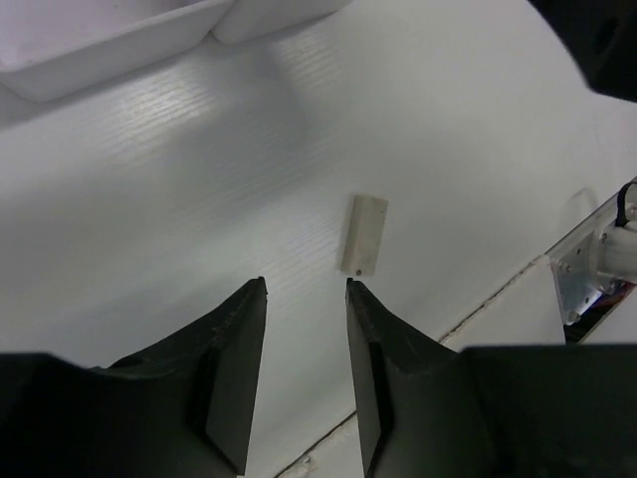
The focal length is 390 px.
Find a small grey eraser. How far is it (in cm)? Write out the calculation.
Position in the image: (365, 223)
Edge pixels: (348, 233), (380, 239)
Size in pixels = √((380 - 348)² + (239 - 233)²) = 33 px
Real size ≈ 2.3 cm
Depth = focal length · real size / size in pixels = 390 · 2.3 / 33 = 27.2 cm
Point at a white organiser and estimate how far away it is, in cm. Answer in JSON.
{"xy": [105, 37], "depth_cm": 12.7}
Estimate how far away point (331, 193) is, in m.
0.25
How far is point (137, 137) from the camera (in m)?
0.20
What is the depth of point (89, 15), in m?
0.18
